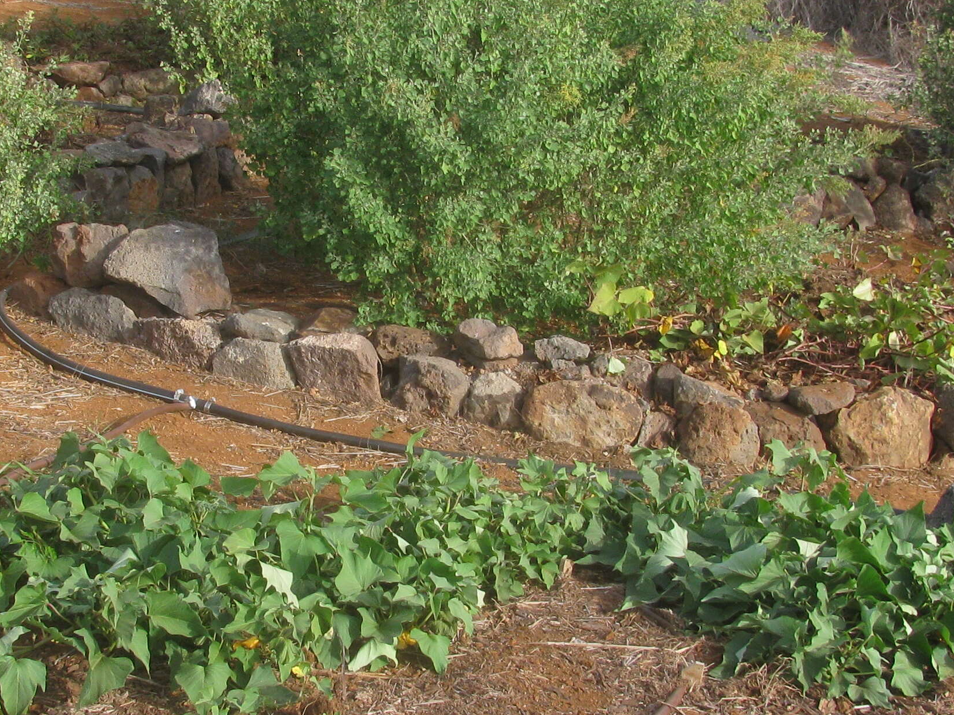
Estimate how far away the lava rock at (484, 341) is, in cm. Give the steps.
Edge pixels: (453, 334), (522, 355)
Real size ≈ 26.9 cm
Apparent size = √((522 − 453)² + (355 − 334)²) = 72 px
Focal length ≈ 1460 px
Distance from the camera = focal length × real size / apparent size = 1460 × 26.9 / 72 = 545.5 cm
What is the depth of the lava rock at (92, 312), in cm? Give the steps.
Edge pixels: (50, 300), (134, 327)
Real size ≈ 34.7 cm
Apparent size = √((134 − 50)² + (327 − 300)²) = 88 px
Distance from the camera = focal length × real size / apparent size = 1460 × 34.7 / 88 = 575.7 cm
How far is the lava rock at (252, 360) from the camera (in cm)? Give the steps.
Edge pixels: (209, 367), (295, 383)
Real size ≈ 32.8 cm
Apparent size = √((295 − 209)² + (383 − 367)²) = 87 px
Distance from the camera = focal length × real size / apparent size = 1460 × 32.8 / 87 = 550.4 cm
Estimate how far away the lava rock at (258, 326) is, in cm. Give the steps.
Edge pixels: (220, 323), (296, 329)
Real size ≈ 29.2 cm
Apparent size = √((296 − 220)² + (329 − 323)²) = 76 px
Distance from the camera = focal length × real size / apparent size = 1460 × 29.2 / 76 = 560.9 cm
